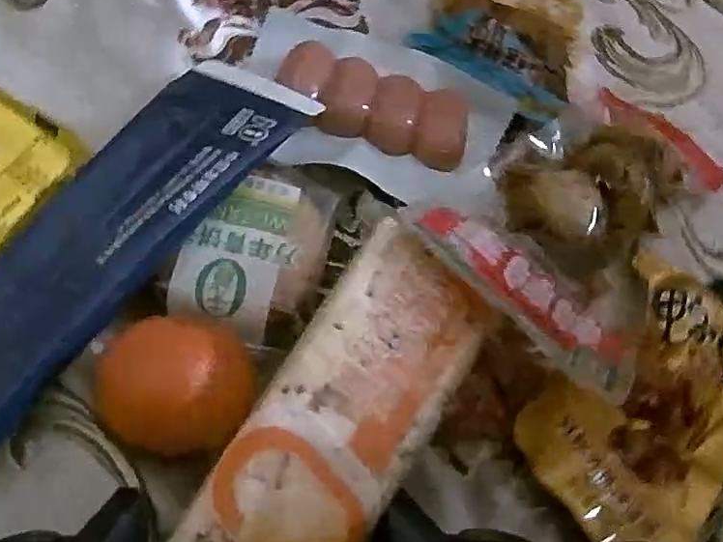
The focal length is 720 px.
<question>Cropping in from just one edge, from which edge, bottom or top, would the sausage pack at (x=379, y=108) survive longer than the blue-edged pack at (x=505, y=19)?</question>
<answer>top</answer>
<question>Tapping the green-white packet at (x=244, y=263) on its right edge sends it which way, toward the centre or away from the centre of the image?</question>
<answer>away from the centre</answer>
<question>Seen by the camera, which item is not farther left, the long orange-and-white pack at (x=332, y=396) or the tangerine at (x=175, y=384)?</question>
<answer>the long orange-and-white pack</answer>
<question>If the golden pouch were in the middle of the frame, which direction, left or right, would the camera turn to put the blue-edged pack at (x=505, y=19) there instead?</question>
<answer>left</answer>
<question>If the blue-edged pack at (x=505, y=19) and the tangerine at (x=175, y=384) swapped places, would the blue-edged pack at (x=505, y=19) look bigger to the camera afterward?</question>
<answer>yes</answer>
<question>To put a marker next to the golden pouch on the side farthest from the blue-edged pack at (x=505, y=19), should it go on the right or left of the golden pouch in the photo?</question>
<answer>right</answer>
